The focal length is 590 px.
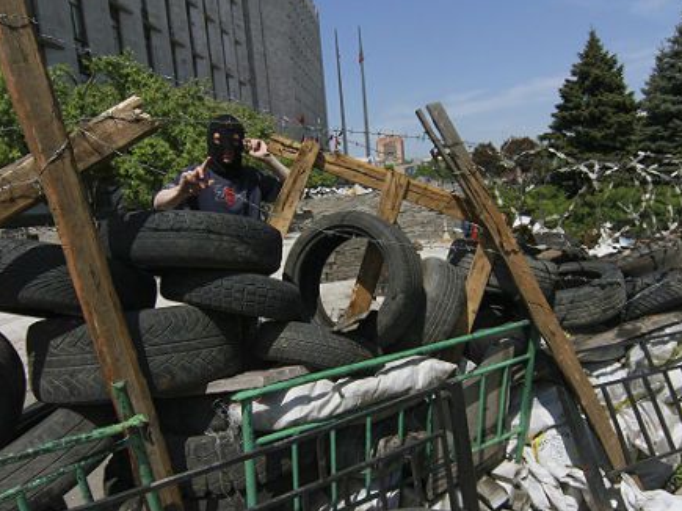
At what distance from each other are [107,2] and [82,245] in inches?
1270

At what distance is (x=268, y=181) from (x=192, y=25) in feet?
138

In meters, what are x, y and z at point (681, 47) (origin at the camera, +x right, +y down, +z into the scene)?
(15.09, -9.19, 26.22)

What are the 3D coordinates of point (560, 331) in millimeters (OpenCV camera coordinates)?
(1223, 424, 3257)

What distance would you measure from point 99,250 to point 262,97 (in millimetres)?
56446

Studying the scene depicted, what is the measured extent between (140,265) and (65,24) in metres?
28.2

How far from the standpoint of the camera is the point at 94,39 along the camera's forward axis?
29.1 metres

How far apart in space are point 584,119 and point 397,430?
84.2 ft

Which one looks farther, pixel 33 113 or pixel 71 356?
pixel 71 356

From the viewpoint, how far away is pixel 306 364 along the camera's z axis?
292 cm

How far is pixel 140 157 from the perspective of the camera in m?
16.9

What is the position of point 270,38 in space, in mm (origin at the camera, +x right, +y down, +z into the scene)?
(-6990, -21621, 60229)

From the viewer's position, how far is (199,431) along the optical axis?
2.82m

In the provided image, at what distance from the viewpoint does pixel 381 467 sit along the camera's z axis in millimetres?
2594

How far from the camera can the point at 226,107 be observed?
23.0m

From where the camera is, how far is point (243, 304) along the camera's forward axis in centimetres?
278

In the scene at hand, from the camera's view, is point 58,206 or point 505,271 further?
point 505,271

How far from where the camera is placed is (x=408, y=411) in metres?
3.11

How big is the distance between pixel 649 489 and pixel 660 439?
31 centimetres

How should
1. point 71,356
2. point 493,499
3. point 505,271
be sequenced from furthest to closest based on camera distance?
point 505,271 > point 493,499 > point 71,356

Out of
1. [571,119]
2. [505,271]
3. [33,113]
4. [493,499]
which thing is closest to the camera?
[33,113]

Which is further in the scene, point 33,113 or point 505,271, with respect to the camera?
point 505,271

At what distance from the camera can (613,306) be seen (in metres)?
4.02
